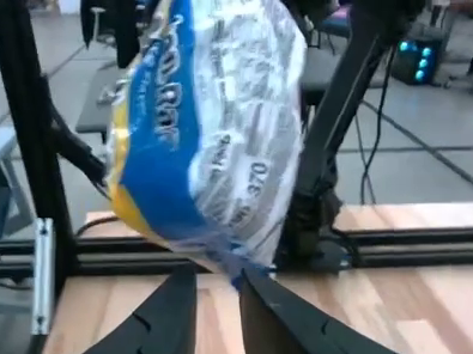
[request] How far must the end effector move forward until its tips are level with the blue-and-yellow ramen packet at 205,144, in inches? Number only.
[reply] 1.0
